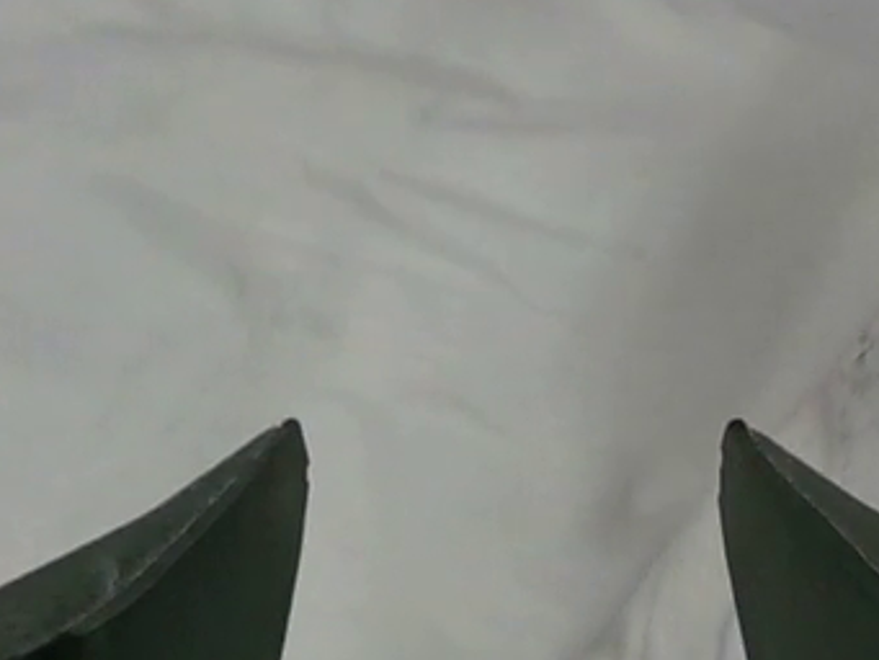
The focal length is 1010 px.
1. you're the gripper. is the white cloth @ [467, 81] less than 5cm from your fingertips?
Nope
